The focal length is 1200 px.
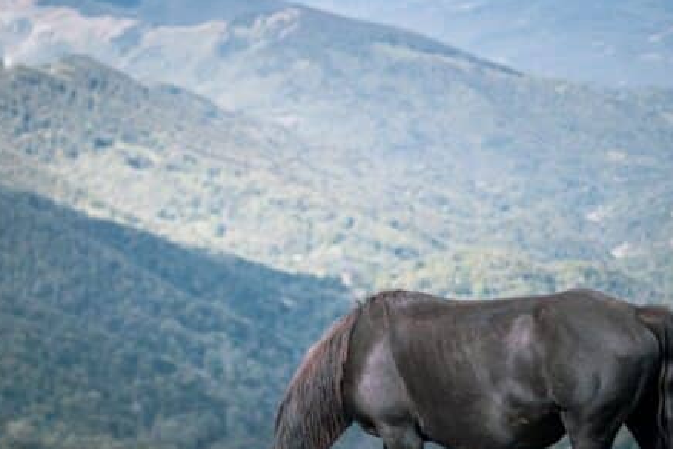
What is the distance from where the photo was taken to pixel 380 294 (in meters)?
15.6

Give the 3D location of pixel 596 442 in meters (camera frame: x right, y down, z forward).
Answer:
(3.02, 2.55, 14.35)

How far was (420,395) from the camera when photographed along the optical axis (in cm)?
1514

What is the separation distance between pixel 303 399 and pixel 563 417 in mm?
3358

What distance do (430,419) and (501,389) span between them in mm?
1018

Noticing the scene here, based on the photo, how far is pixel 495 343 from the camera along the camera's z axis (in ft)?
48.5

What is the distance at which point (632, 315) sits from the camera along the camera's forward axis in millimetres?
14663

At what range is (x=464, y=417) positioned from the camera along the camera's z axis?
1493cm

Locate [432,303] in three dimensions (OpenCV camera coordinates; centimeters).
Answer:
(121, 102, 1550)

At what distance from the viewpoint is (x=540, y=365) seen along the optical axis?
14575mm

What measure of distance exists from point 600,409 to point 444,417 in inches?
74.0

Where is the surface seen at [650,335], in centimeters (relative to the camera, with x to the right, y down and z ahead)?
(365, 132, 1449)

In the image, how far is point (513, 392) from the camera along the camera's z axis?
14702mm

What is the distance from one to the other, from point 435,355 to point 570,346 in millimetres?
1643

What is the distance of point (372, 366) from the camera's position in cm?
1540

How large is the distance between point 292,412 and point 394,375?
154 centimetres

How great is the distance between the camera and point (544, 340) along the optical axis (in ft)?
47.9
